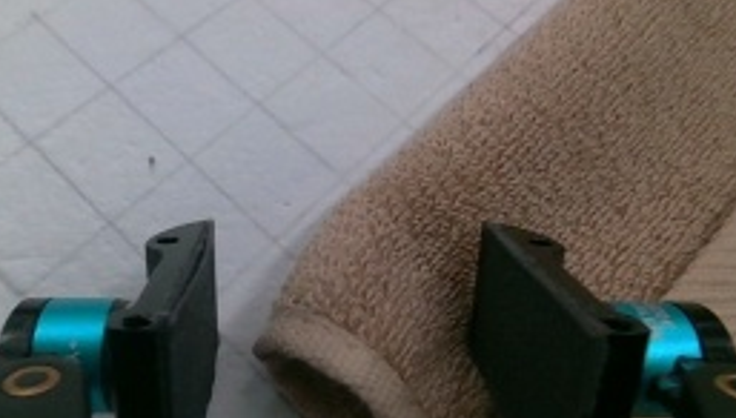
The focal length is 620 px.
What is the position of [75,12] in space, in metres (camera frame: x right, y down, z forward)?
(-0.063, -0.043, 0.129)

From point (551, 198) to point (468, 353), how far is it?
1.32 inches

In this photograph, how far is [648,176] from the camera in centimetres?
12.2

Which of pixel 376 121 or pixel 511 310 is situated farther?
pixel 376 121

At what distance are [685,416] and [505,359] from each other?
23 mm

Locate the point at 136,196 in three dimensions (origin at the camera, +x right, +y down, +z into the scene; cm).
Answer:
(-4.4, -0.3, 11.3)

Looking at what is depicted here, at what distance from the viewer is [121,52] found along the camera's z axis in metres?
0.127

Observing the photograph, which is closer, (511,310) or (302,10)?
(511,310)

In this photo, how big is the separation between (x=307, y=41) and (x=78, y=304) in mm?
85

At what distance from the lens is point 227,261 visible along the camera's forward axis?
11.2 centimetres

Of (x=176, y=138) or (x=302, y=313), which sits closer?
(x=302, y=313)

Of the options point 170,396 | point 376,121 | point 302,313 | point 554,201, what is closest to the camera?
point 170,396

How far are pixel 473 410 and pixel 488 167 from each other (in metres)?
0.043

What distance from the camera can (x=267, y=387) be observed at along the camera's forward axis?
10.2 cm

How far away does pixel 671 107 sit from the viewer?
0.134 metres

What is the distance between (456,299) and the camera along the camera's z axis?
0.322 ft

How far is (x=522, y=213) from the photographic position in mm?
109

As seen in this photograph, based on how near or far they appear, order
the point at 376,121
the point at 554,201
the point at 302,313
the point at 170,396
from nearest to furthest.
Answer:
the point at 170,396, the point at 302,313, the point at 554,201, the point at 376,121

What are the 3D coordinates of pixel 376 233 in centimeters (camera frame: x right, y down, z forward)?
(0.1, 0.4, 9.8)

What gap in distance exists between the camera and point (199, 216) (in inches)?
4.50

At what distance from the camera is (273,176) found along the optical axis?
0.122 m

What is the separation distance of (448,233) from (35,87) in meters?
0.086
